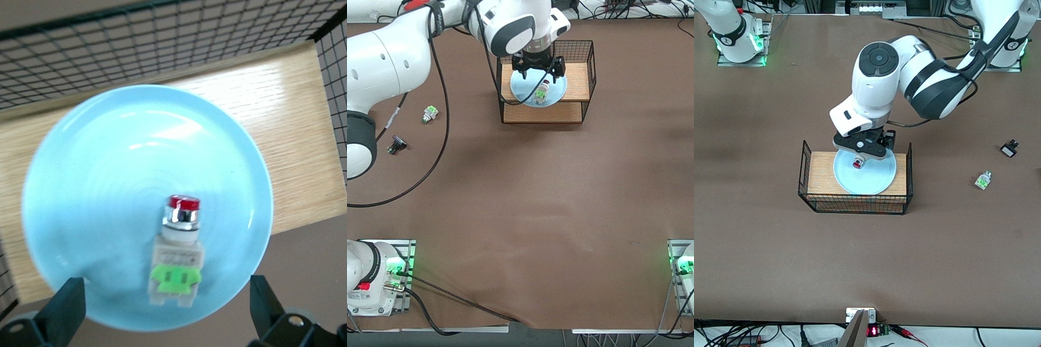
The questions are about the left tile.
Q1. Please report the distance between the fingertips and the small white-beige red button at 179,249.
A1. Distance is 0.037 m.

